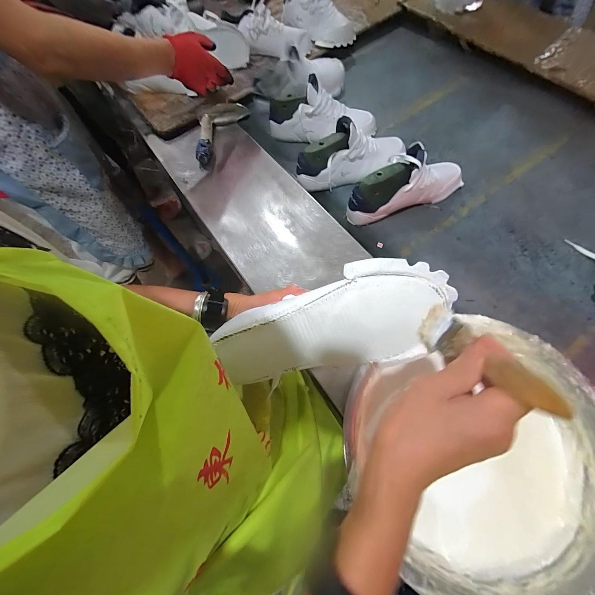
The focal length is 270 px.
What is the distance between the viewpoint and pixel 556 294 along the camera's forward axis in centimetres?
52.8

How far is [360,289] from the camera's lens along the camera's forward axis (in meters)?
0.273

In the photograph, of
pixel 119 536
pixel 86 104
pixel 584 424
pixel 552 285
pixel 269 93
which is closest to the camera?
pixel 119 536

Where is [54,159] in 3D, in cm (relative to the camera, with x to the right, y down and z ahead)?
(-53.4, -30.3, 58.4)

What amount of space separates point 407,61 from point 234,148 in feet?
2.086

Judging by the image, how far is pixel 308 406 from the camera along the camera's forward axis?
1.453 feet

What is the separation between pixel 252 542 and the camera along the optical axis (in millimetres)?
330

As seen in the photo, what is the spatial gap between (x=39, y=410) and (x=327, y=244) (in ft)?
1.663

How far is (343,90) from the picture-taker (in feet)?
2.729

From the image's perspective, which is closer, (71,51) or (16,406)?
(16,406)

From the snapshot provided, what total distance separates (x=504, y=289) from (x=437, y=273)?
389 millimetres

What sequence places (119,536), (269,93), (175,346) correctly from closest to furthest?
(119,536) → (175,346) → (269,93)

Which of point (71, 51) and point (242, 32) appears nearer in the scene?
point (71, 51)

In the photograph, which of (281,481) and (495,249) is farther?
(495,249)

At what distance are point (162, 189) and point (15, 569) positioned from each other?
1793 mm

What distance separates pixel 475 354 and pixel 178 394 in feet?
0.736

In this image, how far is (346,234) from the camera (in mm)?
565

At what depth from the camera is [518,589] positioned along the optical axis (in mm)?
299

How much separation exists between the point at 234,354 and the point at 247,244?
0.343m

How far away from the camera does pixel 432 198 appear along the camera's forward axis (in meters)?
0.615

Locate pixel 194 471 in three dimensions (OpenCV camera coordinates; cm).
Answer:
(-7.0, 11.8, 18.0)

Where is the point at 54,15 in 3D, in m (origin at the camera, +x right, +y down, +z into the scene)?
(-0.387, -0.450, 0.423)

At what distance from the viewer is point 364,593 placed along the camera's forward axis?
0.158 metres
